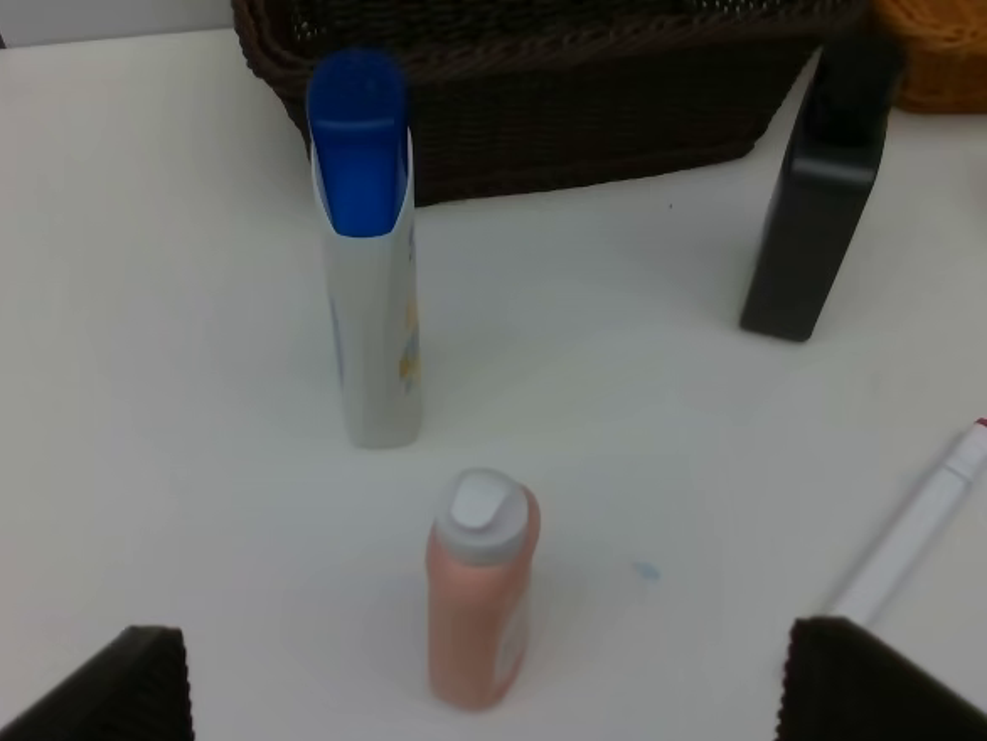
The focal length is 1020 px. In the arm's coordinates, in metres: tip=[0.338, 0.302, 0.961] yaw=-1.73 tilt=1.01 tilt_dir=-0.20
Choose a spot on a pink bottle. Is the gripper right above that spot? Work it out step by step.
Pink bottle: pixel (482, 590)
Where the gripper would land: below the image
Offset right in the image ≈ 0.016 m
Offset up in the image ≈ 0.085 m
Image right, in the arm's axes = (cos(yaw), sin(yaw)) = (cos(-1.73), sin(-1.73)) = (-0.159, -0.987)
Image up, in the arm's axes = (-sin(yaw), cos(yaw)) = (0.987, -0.159)
Move = offset right × image right + offset up × image up = 0.016 × (-0.159, -0.987) + 0.085 × (0.987, -0.159) = (0.081, -0.029) m
Target = tip + move = (0.338, 0.302) + (0.081, -0.029) = (0.419, 0.273) m
Length of the move = √(0.081² + (-0.029)²) = 0.086 m
Lined up (within 0.02 m)? 0.086 ≥ 0.02, so no
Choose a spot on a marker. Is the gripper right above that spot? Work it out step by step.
Marker: pixel (915, 531)
Where the gripper would land: below the image
Offset right in the image ≈ 0.203 m
Offset up in the image ≈ 0.152 m
Image right, in the arm's axes = (cos(yaw), sin(yaw)) = (cos(-1.73), sin(-1.73)) = (-0.159, -0.987)
Image up, in the arm's axes = (-sin(yaw), cos(yaw)) = (0.987, -0.159)
Move = offset right × image right + offset up × image up = 0.203 × (-0.159, -0.987) + 0.152 × (0.987, -0.159) = (0.118, -0.225) m
Target = tip + move = (0.338, 0.302) + (0.118, -0.225) = (0.456, 0.077) m
Length of the move = √(0.118² + (-0.225)²) = 0.254 m
Lined up (within 0.02 m)? 0.254 ≥ 0.02, so no
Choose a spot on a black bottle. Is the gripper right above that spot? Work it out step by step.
Black bottle: pixel (817, 201)
Where the gripper would land: below the image
Offset right in the image ≈ 0.155 m
Offset up in the image ≈ 0.258 m
Image right, in the arm's axes = (cos(yaw), sin(yaw)) = (cos(-1.73), sin(-1.73)) = (-0.159, -0.987)
Image up, in the arm's axes = (-sin(yaw), cos(yaw)) = (0.987, -0.159)
Move = offset right × image right + offset up × image up = 0.155 × (-0.159, -0.987) + 0.258 × (0.987, -0.159) = (0.230, -0.194) m
Target = tip + move = (0.338, 0.302) + (0.230, -0.194) = (0.568, 0.108) m
Length of the move = √(0.230² + (-0.194)²) = 0.301 m
Lined up (within 0.02 m)? 0.301 ≥ 0.02, so no
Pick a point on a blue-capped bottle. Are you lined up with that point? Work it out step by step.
Blue-capped bottle: pixel (368, 250)
Where the gripper would land: below the image
Offset right in the image ≈ -0.023 m
Offset up in the image ≈ 0.196 m
Image right, in the arm's axes = (cos(yaw), sin(yaw)) = (cos(-1.73), sin(-1.73)) = (-0.159, -0.987)
Image up, in the arm's axes = (-sin(yaw), cos(yaw)) = (0.987, -0.159)
Move = offset right × image right + offset up × image up = -0.023 × (-0.159, -0.987) + 0.196 × (0.987, -0.159) = (0.197, -0.008) m
Target = tip + move = (0.338, 0.302) + (0.197, -0.008) = (0.535, 0.294) m
Length of the move = √(0.197² + (-0.008)²) = 0.197 m
Lined up (within 0.02 m)? 0.197 ≥ 0.02, so no
